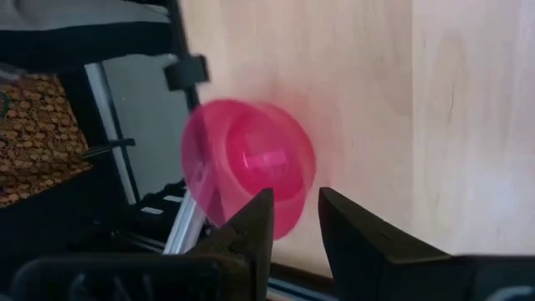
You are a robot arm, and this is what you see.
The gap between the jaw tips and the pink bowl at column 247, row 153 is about 15.4 centimeters.
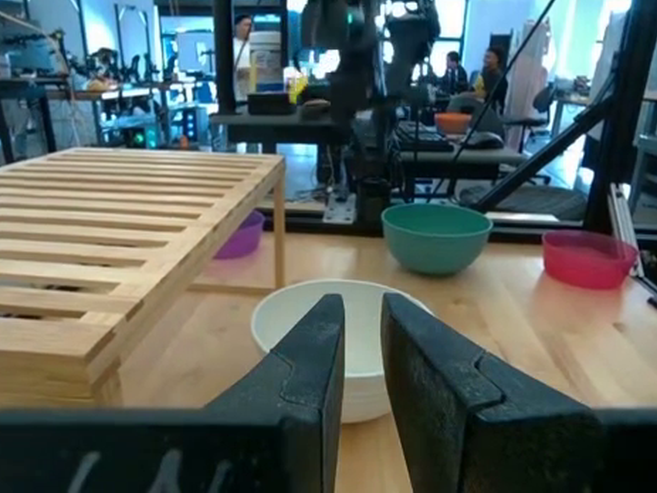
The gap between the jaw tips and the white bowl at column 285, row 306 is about 30.8 centimeters.
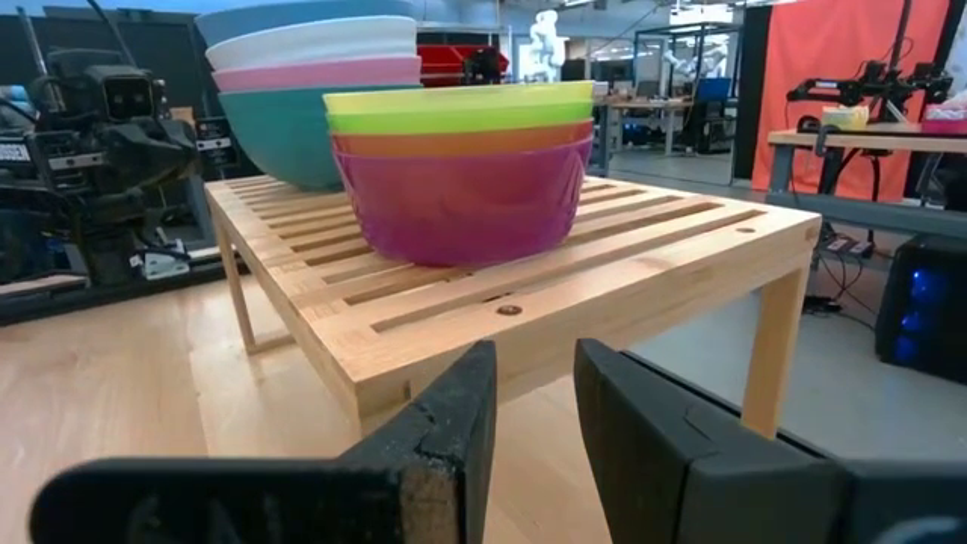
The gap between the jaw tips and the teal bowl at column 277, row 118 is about 27.9 centimeters.
